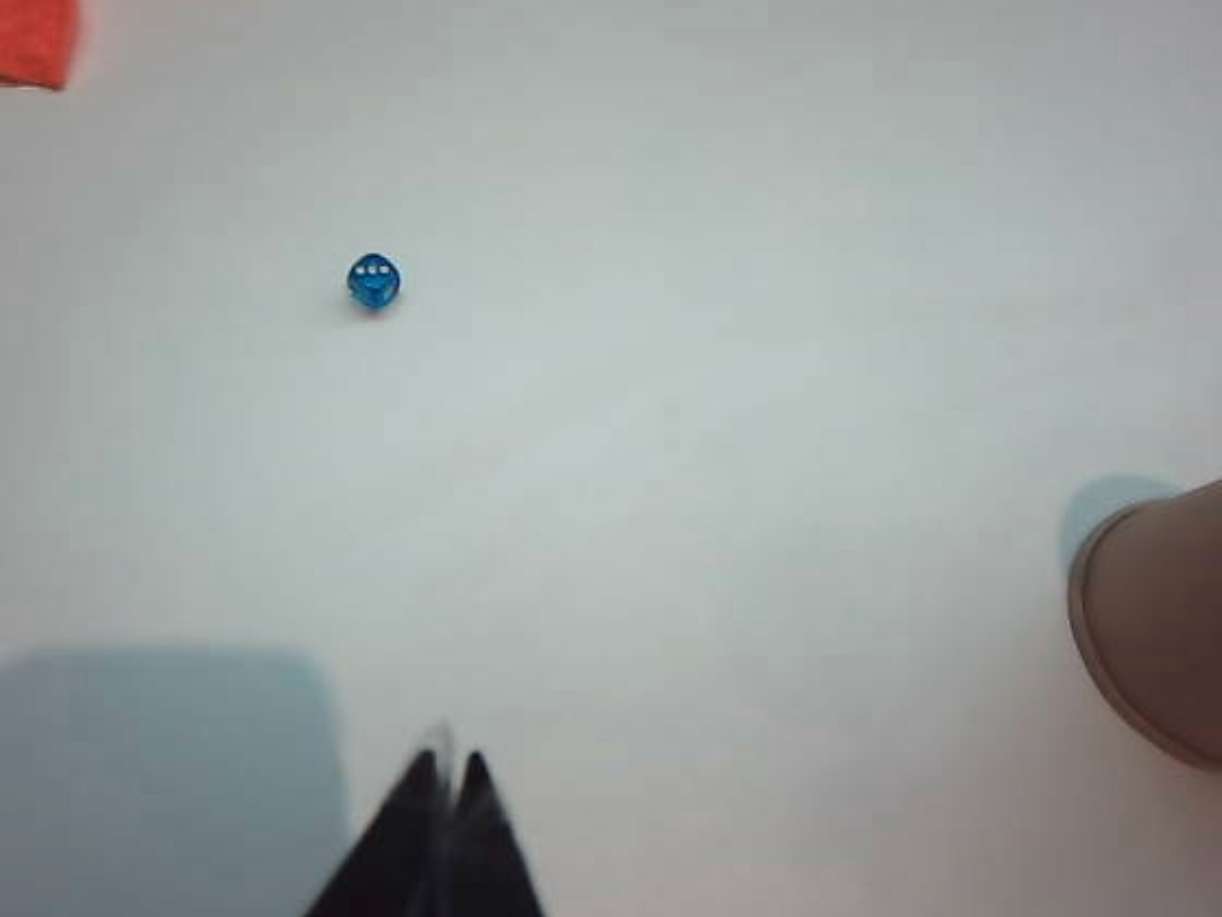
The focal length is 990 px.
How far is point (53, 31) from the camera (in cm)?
31.7
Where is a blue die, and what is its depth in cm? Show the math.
Position in the image: (374, 282)
Endpoints: (354, 263), (394, 303)
Apparent span = sqrt((394 - 354)^2 + (303 - 263)^2) = 57 px
True span: about 1.6 cm
Depth = focal length * true span / apparent span = 990 * 1.6 / 57 = 27.8 cm
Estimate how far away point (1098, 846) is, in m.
0.24
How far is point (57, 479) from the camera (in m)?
0.26
